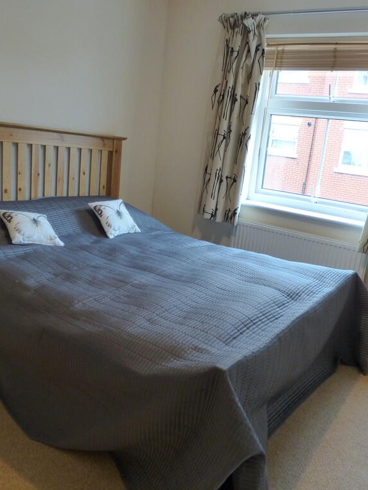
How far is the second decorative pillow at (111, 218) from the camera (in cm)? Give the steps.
Opposite edges: (88, 203), (140, 232)
Physical span ≈ 41.9 cm
Apparent span = √((140 − 88)² + (232 − 203)²) = 60 px
Focal length ≈ 380 px
Distance = focal length × physical span / apparent span = 380 × 41.9 / 60 = 265.4 cm
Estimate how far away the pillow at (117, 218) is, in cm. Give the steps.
Opposite edges: (88, 203), (140, 232)
Physical span ≈ 41.9 cm
Apparent span = √((140 − 88)² + (232 − 203)²) = 60 px
Distance = focal length × physical span / apparent span = 380 × 41.9 / 60 = 265.4 cm
